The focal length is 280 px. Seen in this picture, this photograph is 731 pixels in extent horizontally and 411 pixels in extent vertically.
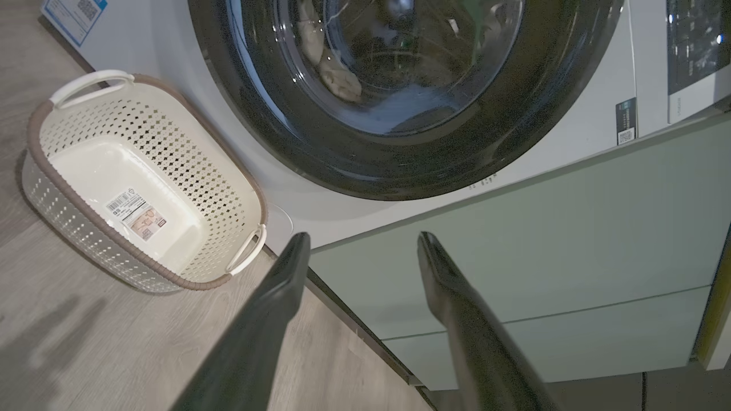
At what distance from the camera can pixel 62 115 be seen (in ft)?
1.028

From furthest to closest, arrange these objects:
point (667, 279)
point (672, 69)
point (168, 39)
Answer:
point (667, 279) > point (168, 39) > point (672, 69)

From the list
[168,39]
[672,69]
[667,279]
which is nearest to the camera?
[672,69]

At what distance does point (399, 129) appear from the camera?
1.376ft

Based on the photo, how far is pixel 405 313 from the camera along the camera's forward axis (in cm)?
74.7

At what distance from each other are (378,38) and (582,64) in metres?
0.265

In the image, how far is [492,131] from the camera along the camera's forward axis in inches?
14.53

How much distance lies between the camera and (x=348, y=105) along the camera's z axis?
17.68 inches

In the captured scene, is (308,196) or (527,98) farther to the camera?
(308,196)

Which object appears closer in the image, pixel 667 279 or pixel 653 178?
pixel 653 178

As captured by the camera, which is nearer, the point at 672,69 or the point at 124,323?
the point at 672,69

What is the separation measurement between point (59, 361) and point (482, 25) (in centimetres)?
68.0

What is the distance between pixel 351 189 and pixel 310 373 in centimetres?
51.4

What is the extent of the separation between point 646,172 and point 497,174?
0.686ft

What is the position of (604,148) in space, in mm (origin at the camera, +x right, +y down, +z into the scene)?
(334, -72, 380)

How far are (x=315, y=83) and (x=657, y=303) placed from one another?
826mm

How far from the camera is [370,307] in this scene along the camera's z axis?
76.0 centimetres

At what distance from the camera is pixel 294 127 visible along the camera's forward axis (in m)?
0.407

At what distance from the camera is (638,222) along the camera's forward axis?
44.9cm

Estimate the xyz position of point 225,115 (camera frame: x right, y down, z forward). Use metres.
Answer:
(-0.227, -0.139, 0.451)

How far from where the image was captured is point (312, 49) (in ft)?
1.419

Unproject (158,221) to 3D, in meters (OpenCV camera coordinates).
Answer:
(-0.361, 0.037, 0.481)

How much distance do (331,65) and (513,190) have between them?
354mm
